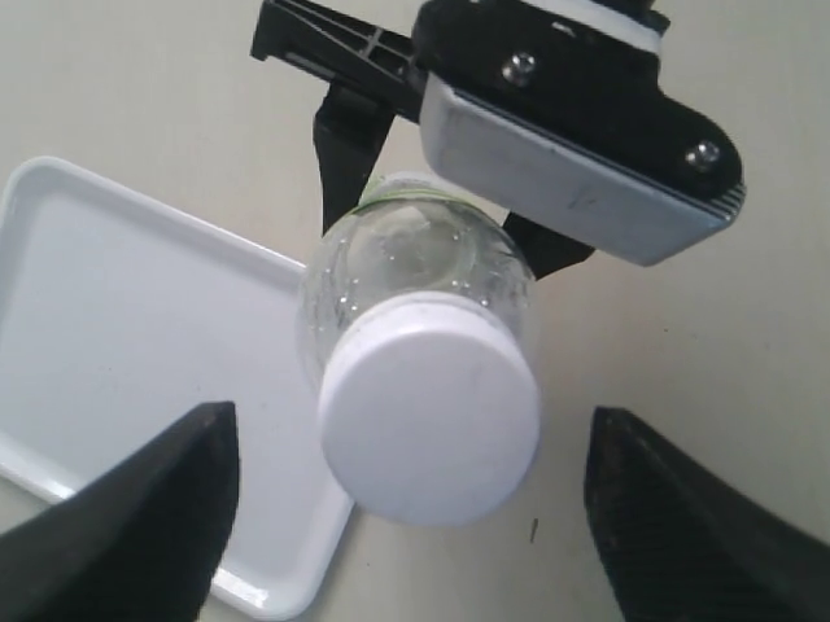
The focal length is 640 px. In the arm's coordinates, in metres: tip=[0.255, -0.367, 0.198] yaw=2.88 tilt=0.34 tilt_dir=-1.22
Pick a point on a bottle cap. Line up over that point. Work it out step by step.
Bottle cap: pixel (431, 408)
Going straight down, the gripper lands at: (420, 452)
Error right in the picture: about 0.003 m
Error up in the picture: about 0.011 m
Picture right, in the arm's axes = (cos(yaw), sin(yaw)) = (cos(2.88), sin(2.88)) = (-0.966, 0.259)
Picture up, in the arm's axes = (-sin(yaw), cos(yaw)) = (-0.259, -0.966)
Move = error right * picture right + error up * picture up = 0.003 * (-0.966, 0.259) + 0.011 * (-0.259, -0.966) = (-0.006, -0.010) m
Goal = tip + move = (0.255, -0.367) + (-0.006, -0.010) = (0.249, -0.377) m
Distance to move = sqrt((-0.006)^2 + (-0.010)^2) = 0.012 m
Lined up before the move (within 0.02 m)? 0.012 < 0.02, so yes
